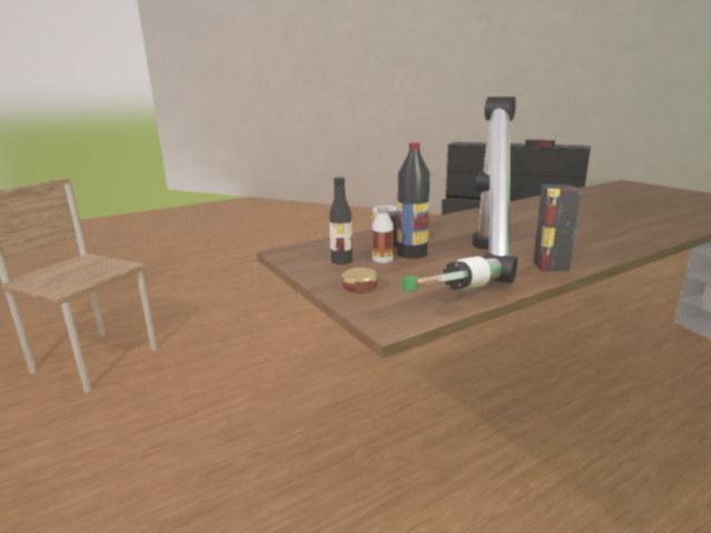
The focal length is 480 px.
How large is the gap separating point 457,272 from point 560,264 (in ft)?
1.251

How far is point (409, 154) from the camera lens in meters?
1.278

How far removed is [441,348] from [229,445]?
1.119 metres

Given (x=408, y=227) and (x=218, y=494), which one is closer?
(x=408, y=227)

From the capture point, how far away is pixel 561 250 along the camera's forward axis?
3.979 feet

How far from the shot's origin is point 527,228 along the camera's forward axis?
63.02 inches

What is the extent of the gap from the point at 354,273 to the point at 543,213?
0.500 metres

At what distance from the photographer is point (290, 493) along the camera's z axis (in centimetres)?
156.9

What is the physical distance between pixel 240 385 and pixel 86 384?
0.669 m

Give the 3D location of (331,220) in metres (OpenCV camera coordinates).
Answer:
(-0.064, -0.123, 1.284)

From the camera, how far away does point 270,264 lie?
1352 mm

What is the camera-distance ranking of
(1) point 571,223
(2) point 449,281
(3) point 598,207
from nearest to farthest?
(2) point 449,281, (1) point 571,223, (3) point 598,207

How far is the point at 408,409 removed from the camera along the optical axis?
1.960m

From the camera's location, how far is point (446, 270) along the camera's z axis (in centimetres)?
106.2

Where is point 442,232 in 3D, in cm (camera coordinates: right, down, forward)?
(28.5, -11.1, 157.5)

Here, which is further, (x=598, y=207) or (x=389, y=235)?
(x=598, y=207)

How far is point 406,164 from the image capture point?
4.194 ft
